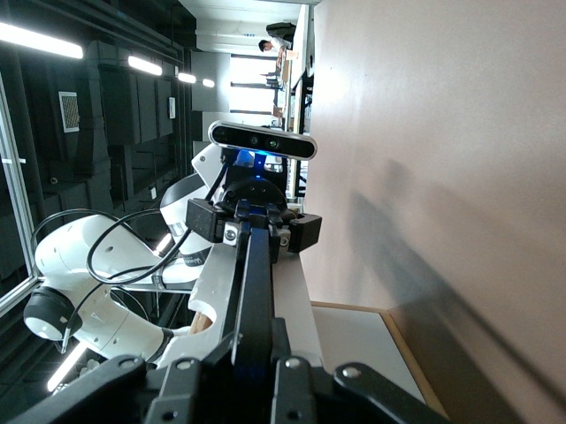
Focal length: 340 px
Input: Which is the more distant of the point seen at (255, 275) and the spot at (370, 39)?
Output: spot at (370, 39)
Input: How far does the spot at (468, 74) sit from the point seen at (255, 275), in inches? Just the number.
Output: 8.6
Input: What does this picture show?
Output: It shows a sideways view of an indoor workspace with a white robot arm, a black gripper and a stereo-style camera beside a plain pale wall.
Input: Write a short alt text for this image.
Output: Sideways wrist-camera view of a white robot arm and black gripper in a room with strip lights.
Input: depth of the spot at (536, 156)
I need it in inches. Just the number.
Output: 7.3
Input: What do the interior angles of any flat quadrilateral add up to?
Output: They add up to 360 degrees.
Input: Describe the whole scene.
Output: The view is turned on its side, with black gripper parts in the foreground and a wide camera bar mounted beyond them. A white jointed robot arm with loose black cables stands on one side, near a dark ceiling with bright strip lights, and a plain pale surface with a shadow fills the other side. In the background, a dark-haired person is near some desks and bright windows.
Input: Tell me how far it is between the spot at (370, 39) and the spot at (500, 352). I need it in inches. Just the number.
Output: 18.7
